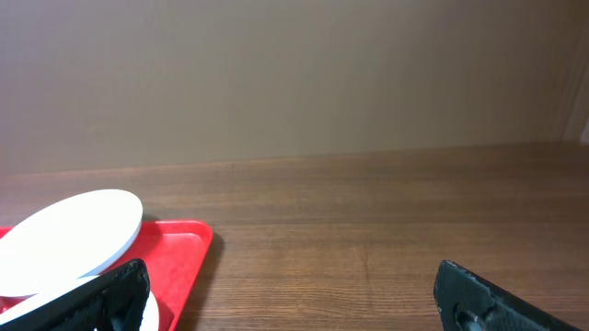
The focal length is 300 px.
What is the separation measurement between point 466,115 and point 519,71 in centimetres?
11.1

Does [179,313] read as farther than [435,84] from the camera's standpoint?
No

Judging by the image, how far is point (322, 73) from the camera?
550mm

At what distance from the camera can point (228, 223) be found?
16.97 inches

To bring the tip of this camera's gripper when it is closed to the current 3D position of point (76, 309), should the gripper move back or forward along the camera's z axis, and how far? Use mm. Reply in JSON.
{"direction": "back", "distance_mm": 30}

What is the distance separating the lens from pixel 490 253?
338 millimetres

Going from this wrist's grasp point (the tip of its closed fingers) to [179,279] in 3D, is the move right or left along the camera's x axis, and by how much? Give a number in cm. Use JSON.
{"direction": "left", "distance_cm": 12.9}

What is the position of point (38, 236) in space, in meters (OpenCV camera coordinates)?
(-0.355, 0.102, 0.414)

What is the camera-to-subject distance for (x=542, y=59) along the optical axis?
522mm

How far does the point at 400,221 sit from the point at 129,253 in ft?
1.18

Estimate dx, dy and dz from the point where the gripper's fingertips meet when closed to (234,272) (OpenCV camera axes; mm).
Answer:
(-66, 91, 250)

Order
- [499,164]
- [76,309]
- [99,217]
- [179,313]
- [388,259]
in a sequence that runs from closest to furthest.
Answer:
1. [76,309]
2. [179,313]
3. [388,259]
4. [99,217]
5. [499,164]

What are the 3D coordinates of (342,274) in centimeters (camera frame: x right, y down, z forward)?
(5.6, 12.2, 32.9)

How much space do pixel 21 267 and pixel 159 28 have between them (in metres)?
0.42

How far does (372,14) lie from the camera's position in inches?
19.82

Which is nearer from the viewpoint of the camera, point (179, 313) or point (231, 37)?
point (179, 313)

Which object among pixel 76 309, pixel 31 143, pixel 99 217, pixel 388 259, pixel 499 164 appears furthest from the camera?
pixel 31 143

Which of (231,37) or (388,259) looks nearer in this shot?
(388,259)

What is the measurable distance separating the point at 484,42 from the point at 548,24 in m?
0.10

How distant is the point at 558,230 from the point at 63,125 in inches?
33.94

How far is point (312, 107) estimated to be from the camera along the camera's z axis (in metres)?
0.58

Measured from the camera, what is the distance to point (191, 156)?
2.093 feet

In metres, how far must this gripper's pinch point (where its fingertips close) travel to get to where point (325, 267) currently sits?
0.26

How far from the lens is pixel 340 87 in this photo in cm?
56.0

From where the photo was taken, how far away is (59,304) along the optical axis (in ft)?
0.21

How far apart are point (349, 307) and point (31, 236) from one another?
1.434 ft

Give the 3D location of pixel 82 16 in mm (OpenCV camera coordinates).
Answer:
(-370, -262, 522)
